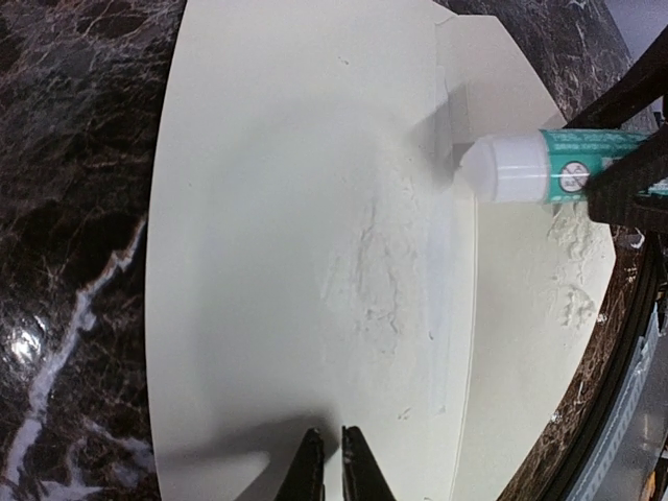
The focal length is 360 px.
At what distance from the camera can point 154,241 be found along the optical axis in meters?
0.079

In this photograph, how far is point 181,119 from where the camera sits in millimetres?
82

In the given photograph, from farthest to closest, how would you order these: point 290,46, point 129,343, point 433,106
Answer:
point 433,106 → point 290,46 → point 129,343

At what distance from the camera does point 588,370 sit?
177 mm

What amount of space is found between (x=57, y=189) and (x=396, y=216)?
9.5 centimetres

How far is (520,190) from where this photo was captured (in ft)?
0.292

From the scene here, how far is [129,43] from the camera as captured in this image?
7.6 cm

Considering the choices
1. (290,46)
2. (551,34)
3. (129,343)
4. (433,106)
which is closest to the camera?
(129,343)

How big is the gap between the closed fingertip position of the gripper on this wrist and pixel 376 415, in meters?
0.018

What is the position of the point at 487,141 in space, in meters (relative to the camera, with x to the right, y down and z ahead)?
(0.047, -0.032, 0.092)

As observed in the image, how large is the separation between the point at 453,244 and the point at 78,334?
0.117m

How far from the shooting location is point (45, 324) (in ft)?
0.217

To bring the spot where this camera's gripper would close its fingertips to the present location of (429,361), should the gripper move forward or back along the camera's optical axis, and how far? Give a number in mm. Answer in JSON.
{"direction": "forward", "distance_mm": 21}

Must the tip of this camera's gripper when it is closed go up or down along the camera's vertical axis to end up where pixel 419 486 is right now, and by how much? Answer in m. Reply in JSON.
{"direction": "down", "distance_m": 0.034}

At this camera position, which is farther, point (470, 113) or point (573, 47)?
point (573, 47)

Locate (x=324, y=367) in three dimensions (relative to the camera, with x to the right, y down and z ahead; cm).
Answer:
(0.0, 3.2, 9.6)

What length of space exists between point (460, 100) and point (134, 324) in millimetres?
136

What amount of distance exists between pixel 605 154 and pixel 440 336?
7.9cm

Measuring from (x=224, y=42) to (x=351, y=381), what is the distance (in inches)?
4.11

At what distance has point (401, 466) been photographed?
108mm

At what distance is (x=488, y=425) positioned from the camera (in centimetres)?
12.9

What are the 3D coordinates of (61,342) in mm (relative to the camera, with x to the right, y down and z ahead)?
(-63, 22, 68)

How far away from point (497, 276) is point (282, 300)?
0.088 m

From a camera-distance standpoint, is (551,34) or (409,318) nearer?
(409,318)

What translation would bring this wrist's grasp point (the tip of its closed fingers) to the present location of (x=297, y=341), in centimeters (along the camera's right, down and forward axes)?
(-1.0, -3.0, 0.1)

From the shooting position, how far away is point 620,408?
210 millimetres

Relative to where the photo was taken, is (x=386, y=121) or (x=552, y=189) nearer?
(x=552, y=189)
